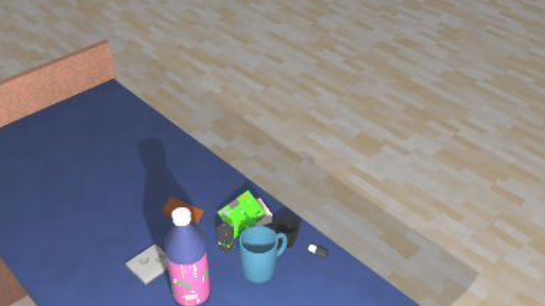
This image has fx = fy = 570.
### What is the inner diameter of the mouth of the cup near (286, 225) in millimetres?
44

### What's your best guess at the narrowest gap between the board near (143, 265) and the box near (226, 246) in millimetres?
93

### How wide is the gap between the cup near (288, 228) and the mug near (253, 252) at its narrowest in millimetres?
12

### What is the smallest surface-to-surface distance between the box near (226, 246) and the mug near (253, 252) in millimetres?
39

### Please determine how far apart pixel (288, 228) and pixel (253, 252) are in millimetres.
97

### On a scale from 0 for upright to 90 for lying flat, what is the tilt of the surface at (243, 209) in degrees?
66

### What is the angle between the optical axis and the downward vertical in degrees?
51

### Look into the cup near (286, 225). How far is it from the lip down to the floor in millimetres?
44

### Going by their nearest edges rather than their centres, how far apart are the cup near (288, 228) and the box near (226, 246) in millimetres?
81

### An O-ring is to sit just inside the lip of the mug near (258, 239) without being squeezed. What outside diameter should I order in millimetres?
66

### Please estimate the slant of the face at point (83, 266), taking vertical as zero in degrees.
90

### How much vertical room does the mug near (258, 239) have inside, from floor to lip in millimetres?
84

